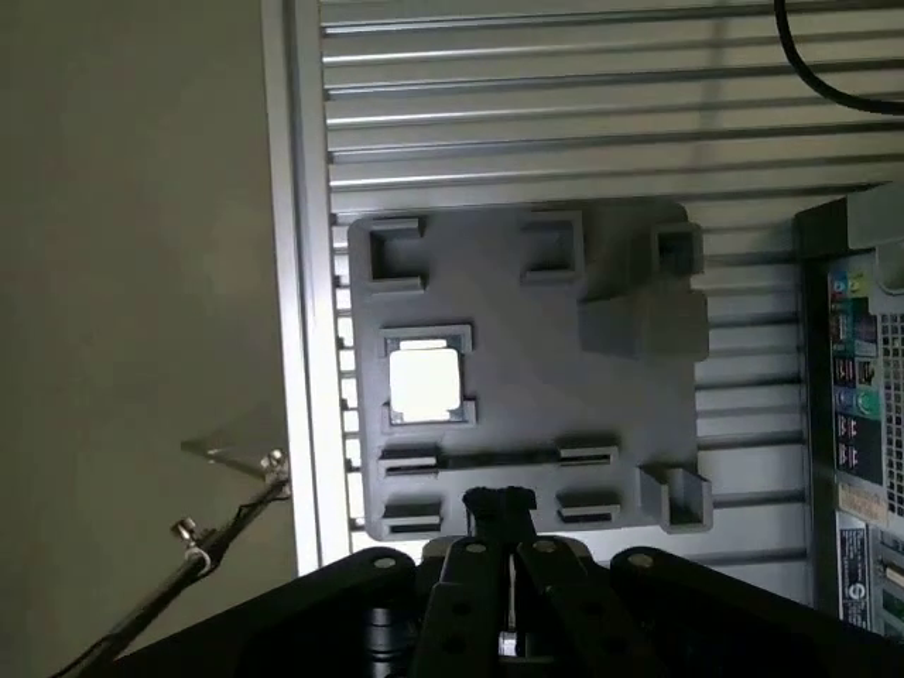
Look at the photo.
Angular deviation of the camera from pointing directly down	1°
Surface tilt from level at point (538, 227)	84°
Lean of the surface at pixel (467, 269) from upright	90°
